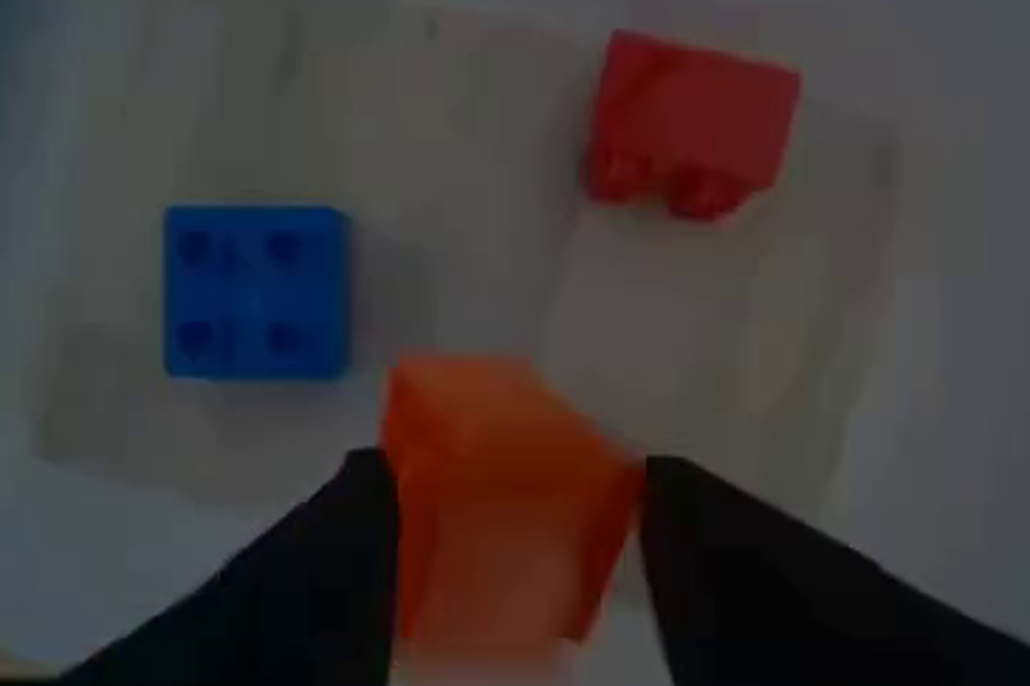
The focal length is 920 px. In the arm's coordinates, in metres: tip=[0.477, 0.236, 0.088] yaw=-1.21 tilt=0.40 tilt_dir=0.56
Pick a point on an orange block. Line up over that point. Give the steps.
Orange block: at (520, 489)
Where the gripper would land: (534, 500)
Gap right in the image ≈ -0.001 m
Gap up in the image ≈ 0.003 m
Image right, in the arm's axes = (cos(yaw), sin(yaw)) = (cos(-1.21), sin(-1.21)) = (0.353, -0.936)
Image up, in the arm's axes = (-sin(yaw), cos(yaw)) = (0.936, 0.353)
Move = gap right × image right + gap up × image up = -0.001 × (0.353, -0.936) + 0.003 × (0.936, 0.353) = (0.002, 0.002) m
New position = tip + move = (0.477, 0.236) + (0.002, 0.002) = (0.479, 0.238) m
Length of the move = √(0.002² + 0.002²) = 0.003 m
Already lined up (within 0.02 m)? 0.003 < 0.02, so yes
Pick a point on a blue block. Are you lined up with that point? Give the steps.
Blue block: at (258, 258)
Where the gripper would land: (534, 500)
Gap right in the image ≈ -0.048 m
Gap up in the image ≈ 0.036 m
Image right, in the arm's axes = (cos(yaw), sin(yaw)) = (cos(-1.21), sin(-1.21)) = (0.353, -0.936)
Image up, in the arm's axes = (-sin(yaw), cos(yaw)) = (0.936, 0.353)
Move = gap right × image right + gap up × image up = -0.048 × (0.353, -0.936) + 0.036 × (0.936, 0.353) = (0.017, 0.058) m
New position = tip + move = (0.477, 0.236) + (0.017, 0.058) = (0.494, 0.294) m
Length of the move = √(0.017² + 0.058²) = 0.060 m
Lined up (within 0.02 m)? 0.060 ≥ 0.02, so no
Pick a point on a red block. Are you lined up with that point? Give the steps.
Red block: at (689, 105)
Where the gripper would land: (534, 500)
Gap right in the image ≈ 0.025 m
Gap up in the image ≈ 0.058 m
Image right, in the arm's axes = (cos(yaw), sin(yaw)) = (cos(-1.21), sin(-1.21)) = (0.353, -0.936)
Image up, in the arm's axes = (-sin(yaw), cos(yaw)) = (0.936, 0.353)
Move = gap right × image right + gap up × image up = 0.025 × (0.353, -0.936) + 0.058 × (0.936, 0.353) = (0.063, -0.003) m
New position = tip + move = (0.477, 0.236) + (0.063, -0.003) = (0.540, 0.233) m
Length of the move = √(0.063² + (-0.003)²) = 0.063 m
Lined up (within 0.02 m)? 0.063 ≥ 0.02, so no
